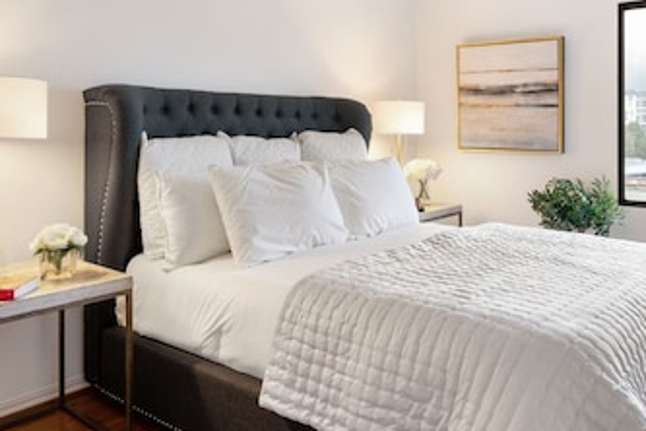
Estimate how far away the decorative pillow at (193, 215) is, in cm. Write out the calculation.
Opposite edges: (187, 173), (187, 266)
Actual size ≈ 38.7 cm
Apparent size = 266 - 173 = 93 px
Focal length ≈ 630 px
Depth = focal length × actual size / apparent size = 630 × 38.7 / 93 = 262.2 cm
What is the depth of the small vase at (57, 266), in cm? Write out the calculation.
Opposite edges: (38, 263), (80, 263)
Actual size ≈ 15.6 cm
Apparent size = 80 - 38 = 42 px
Depth = focal length × actual size / apparent size = 630 × 15.6 / 42 = 234.0 cm
